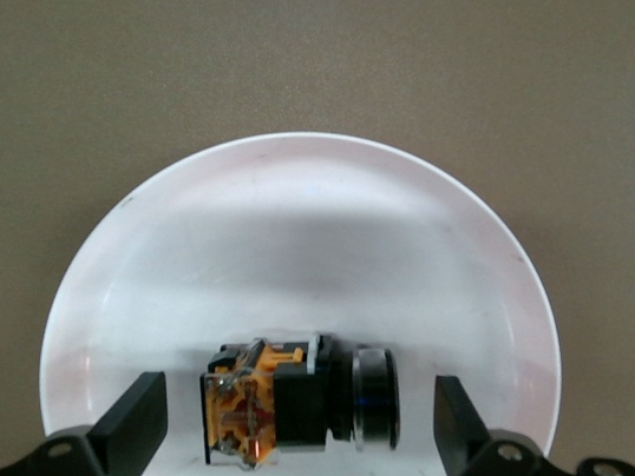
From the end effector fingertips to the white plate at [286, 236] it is 2.2 inches.
